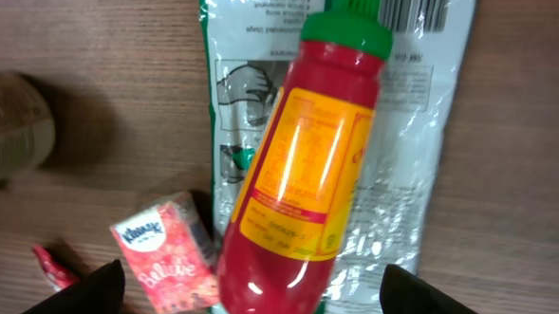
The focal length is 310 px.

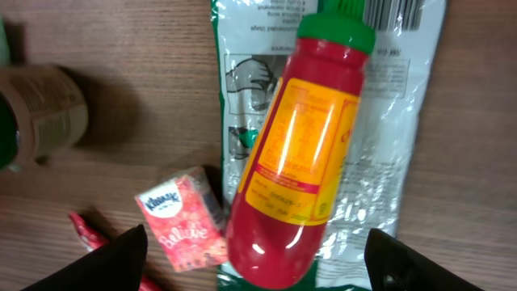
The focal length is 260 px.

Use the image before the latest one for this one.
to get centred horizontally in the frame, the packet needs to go right.
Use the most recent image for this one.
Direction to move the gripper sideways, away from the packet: right.
